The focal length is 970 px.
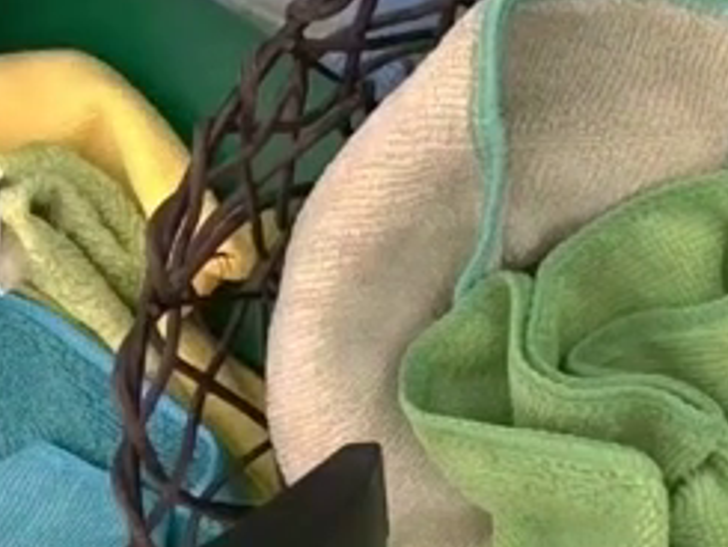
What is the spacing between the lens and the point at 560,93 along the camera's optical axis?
208 millimetres

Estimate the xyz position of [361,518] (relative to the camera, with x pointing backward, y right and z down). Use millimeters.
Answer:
(-89, 0, 23)

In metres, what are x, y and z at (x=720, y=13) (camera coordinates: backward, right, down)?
(-0.200, 0.075, -0.055)

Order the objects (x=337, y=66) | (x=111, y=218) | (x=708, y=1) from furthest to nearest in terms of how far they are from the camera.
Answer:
(x=111, y=218) > (x=337, y=66) > (x=708, y=1)

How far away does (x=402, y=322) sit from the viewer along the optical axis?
0.233 metres

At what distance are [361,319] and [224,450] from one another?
94mm

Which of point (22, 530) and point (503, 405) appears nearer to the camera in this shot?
point (503, 405)

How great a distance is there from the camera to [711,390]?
0.215 metres

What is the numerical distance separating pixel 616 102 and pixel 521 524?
3.89 inches

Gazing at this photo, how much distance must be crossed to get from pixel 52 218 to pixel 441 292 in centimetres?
13.7

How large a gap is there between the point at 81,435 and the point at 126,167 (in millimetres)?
84

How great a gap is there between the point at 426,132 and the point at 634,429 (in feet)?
0.266

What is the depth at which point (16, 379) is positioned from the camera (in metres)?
0.318

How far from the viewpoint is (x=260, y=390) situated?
12.19 inches

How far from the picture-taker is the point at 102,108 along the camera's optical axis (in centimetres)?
31.9

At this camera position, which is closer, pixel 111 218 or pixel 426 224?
pixel 426 224

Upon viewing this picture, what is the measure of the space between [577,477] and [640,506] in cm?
1.5

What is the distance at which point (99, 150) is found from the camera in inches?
12.61

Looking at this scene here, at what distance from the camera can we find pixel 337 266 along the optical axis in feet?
0.737

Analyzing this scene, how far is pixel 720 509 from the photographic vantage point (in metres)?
0.210

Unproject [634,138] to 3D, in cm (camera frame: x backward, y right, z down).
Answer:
(-21.3, 6.1, -3.0)

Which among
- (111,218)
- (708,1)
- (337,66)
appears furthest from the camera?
(111,218)

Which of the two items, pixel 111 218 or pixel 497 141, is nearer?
pixel 497 141
